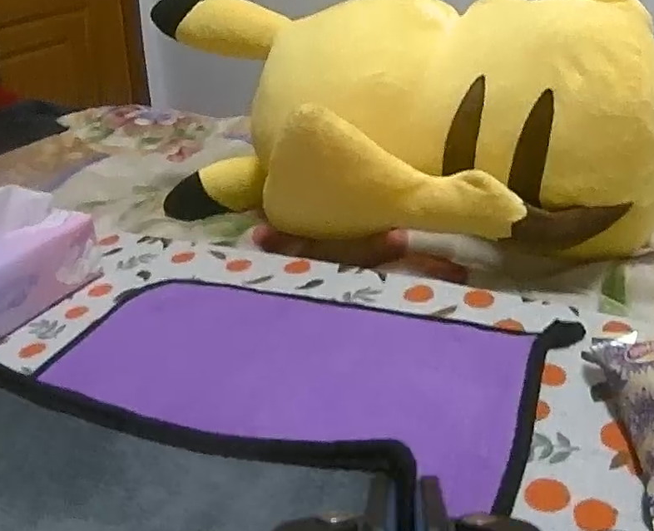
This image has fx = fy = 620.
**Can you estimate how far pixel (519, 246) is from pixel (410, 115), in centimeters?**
13.6 cm.

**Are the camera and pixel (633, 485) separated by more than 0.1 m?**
Yes.

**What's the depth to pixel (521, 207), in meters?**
0.440 m.

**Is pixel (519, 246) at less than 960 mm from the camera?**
Yes.

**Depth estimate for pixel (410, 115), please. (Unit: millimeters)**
485 mm.

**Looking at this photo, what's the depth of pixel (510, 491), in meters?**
0.247 m.

